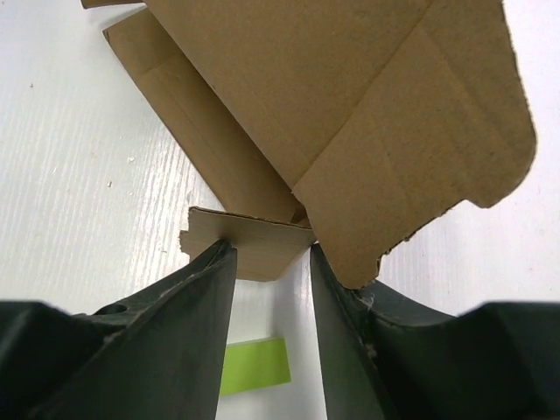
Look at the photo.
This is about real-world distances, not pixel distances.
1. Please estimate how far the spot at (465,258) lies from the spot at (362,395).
7.7 inches
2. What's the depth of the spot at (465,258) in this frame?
9.2 inches
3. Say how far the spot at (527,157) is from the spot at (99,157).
9.9 inches
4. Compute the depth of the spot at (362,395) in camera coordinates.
2.7 inches
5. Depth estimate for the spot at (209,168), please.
9.5 inches
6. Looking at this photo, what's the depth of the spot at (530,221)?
9.5 inches
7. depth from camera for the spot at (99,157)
9.6 inches
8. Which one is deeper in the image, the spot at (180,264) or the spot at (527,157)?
The spot at (180,264)
